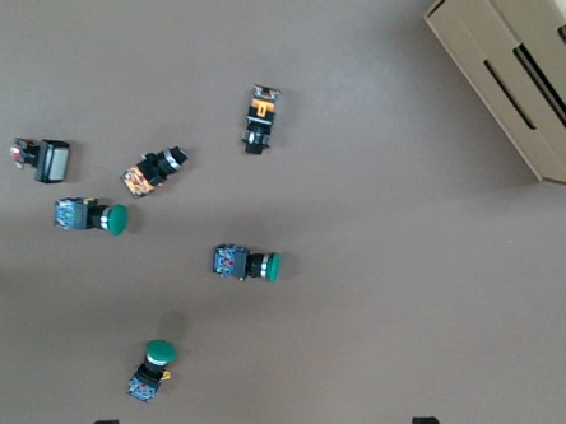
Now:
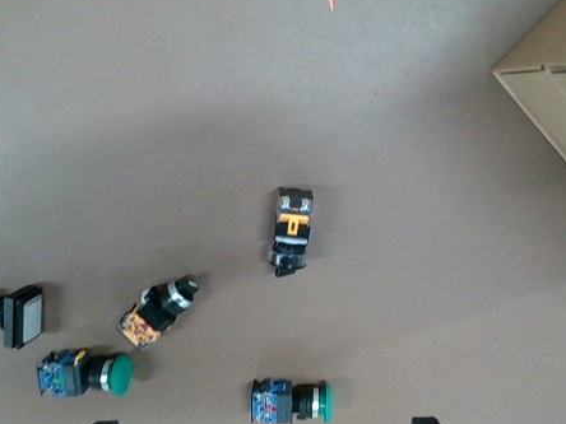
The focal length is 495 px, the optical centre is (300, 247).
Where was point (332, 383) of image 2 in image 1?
[280, 254]
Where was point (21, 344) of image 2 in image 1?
[46, 180]
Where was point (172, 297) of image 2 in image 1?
[166, 158]
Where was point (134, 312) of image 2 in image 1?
[135, 165]
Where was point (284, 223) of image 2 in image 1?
[255, 107]
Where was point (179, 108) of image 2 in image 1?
[191, 17]
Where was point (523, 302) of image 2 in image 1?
[439, 207]
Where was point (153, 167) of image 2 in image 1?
[166, 59]
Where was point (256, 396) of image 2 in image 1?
[219, 251]
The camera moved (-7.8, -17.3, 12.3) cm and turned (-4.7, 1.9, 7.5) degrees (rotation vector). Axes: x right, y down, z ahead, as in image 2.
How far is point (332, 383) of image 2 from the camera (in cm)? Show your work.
In image 1: (280, 254)
Lens distortion: small
With the camera's turn undone = (280, 254) rotated by (4.7, -1.9, -7.5) degrees = (262, 217)
Shift in y = 217 - 383 = -166 px
Pixels from centre = 217 - 247 = -30 px
Depth = (focal length * move down - pixels from centre * move ahead) / shift = (495 * (-17.3) - (-30) * 12.3) / (-166) = (-8563.5 - (-369)) / (-166) = -8194.5 / (-166) = 49.4 cm
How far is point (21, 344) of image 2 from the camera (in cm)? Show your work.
In image 1: (46, 180)
Lens distortion: small
With the camera's turn undone = (46, 180) rotated by (4.7, -1.9, -7.5) degrees = (12, 173)
Shift in y = 173 - 344 = -171 px
Pixels from centre = 173 - 247 = -74 px
Depth = (focal length * move down - pixels from centre * move ahead) / shift = (495 * (-17.3) - (-74) * 12.3) / (-171) = (-8563.5 - (-910.2)) / (-171) = -7653.3 / (-171) = 44.8 cm
